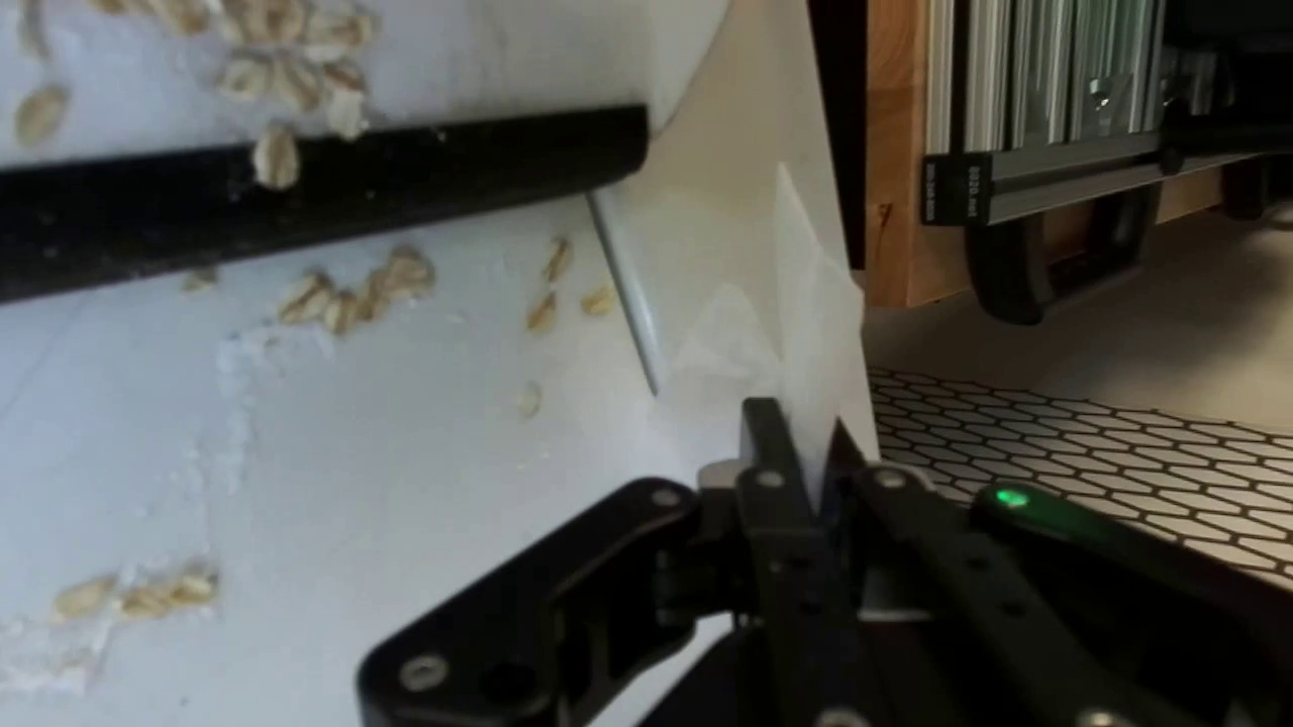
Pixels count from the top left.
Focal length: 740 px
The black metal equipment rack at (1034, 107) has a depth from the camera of 0.40 meters.
